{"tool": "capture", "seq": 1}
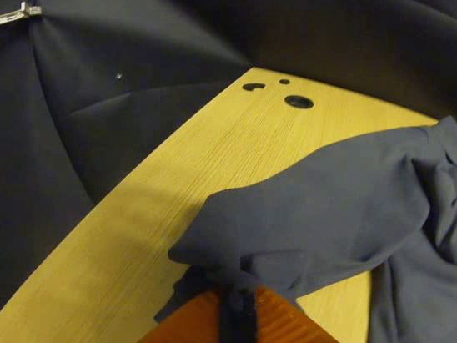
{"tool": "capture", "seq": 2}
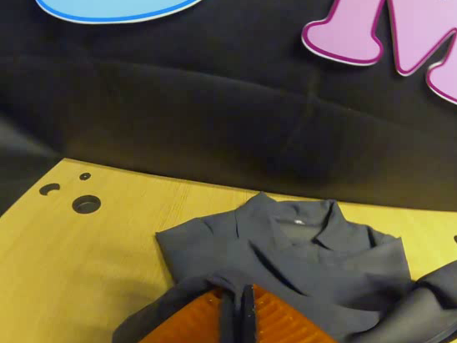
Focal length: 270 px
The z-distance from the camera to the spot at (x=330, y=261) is 0.378 m.
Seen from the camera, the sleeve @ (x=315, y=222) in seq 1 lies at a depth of 0.242 m.
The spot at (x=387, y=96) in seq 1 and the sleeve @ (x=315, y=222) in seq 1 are 0.413 m apart.
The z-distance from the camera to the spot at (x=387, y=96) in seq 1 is 0.471 m.
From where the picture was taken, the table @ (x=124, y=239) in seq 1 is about 0.242 m away.
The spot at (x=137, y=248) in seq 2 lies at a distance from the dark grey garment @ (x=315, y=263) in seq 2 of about 0.266 m.
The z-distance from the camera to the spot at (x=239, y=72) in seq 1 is 0.577 m.
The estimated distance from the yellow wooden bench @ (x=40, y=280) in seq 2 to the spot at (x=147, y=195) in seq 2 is 0.264 m.
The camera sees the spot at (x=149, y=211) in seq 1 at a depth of 0.273 m.
